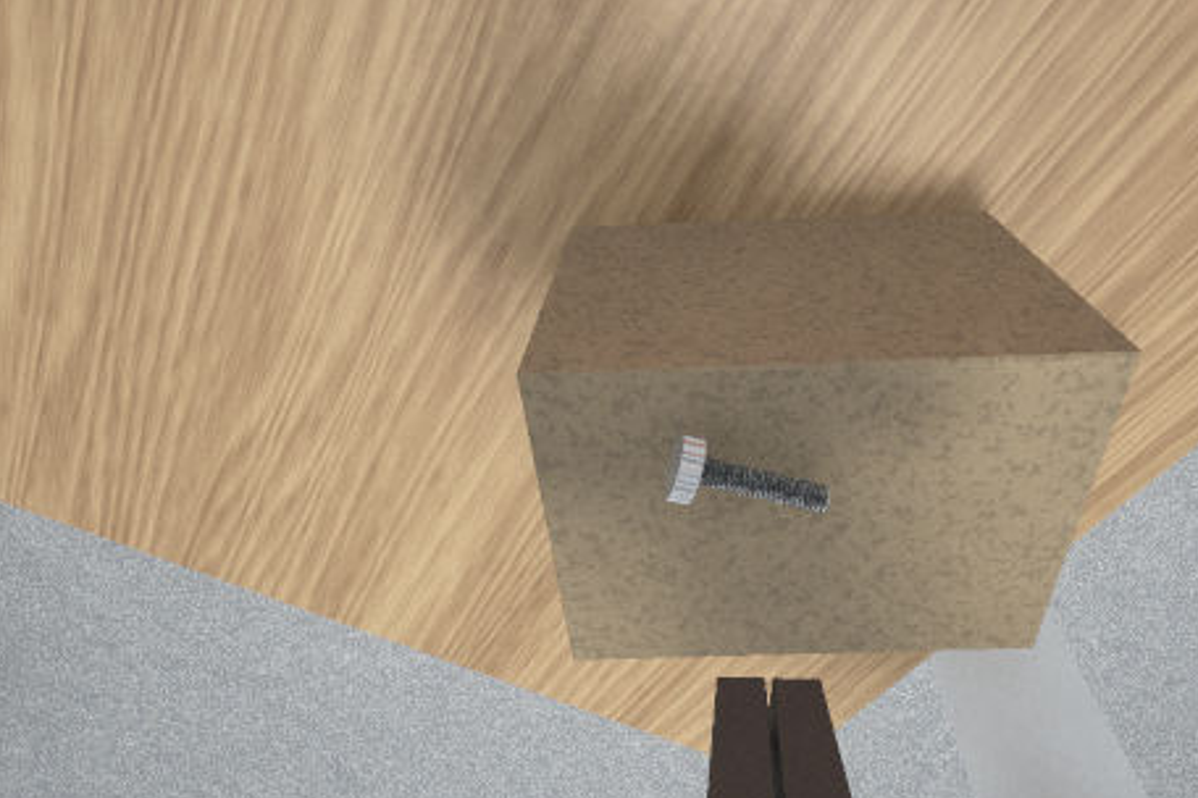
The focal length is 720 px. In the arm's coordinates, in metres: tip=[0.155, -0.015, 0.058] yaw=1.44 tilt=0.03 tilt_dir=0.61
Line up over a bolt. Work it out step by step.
Bolt: pixel (734, 479)
Where the gripper would land: (740, 484)
Error right in the image: about -0.001 m
Error up in the image: about 0.001 m
Image right, in the arm's axes = (cos(yaw), sin(yaw)) = (cos(1.44), sin(1.44)) = (0.130, 0.991)
Image up, in the arm's axes = (-sin(yaw), cos(yaw)) = (-0.991, 0.130)
Move = error right * image right + error up * image up = -0.001 * (0.130, 0.991) + 0.001 * (-0.991, 0.130) = (-0.001, -0.001) m
Goal = tip + move = (0.155, -0.015) + (-0.001, -0.001) = (0.154, -0.016) m
Distance to move = sqrt((-0.001)^2 + (-0.001)^2) = 0.001 m
Lined up before the move (within 0.02 m)? 0.001 < 0.02, so yes
